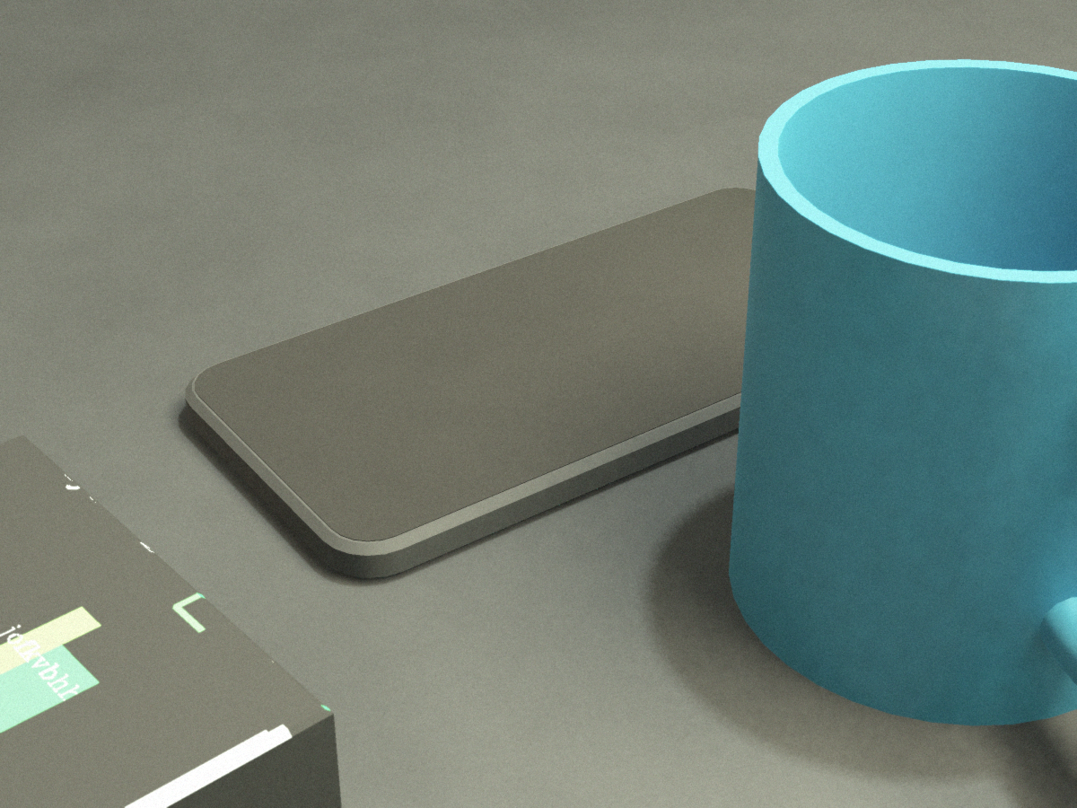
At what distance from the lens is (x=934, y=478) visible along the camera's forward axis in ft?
0.914

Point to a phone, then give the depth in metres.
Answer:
[493,389], 0.370 metres

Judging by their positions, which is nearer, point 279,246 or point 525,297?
point 525,297

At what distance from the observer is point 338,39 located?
533 millimetres

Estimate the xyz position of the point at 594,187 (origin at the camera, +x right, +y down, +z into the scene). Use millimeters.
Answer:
(14, -53, 458)

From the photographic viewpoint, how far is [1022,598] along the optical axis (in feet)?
0.948

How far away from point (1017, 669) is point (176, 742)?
0.435 ft

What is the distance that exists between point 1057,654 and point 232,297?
0.203 meters

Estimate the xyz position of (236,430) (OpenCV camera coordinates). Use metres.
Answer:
(-0.057, 0.005, 0.358)

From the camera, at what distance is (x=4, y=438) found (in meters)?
0.370

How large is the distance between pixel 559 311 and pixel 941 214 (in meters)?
0.092

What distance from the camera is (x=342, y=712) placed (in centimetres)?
30.6

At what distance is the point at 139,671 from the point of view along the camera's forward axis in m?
0.257

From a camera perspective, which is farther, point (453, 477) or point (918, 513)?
point (453, 477)

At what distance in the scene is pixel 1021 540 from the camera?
0.283 meters

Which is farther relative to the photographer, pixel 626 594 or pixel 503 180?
pixel 503 180

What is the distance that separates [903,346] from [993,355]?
0.013m

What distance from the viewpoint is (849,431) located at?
28.3cm
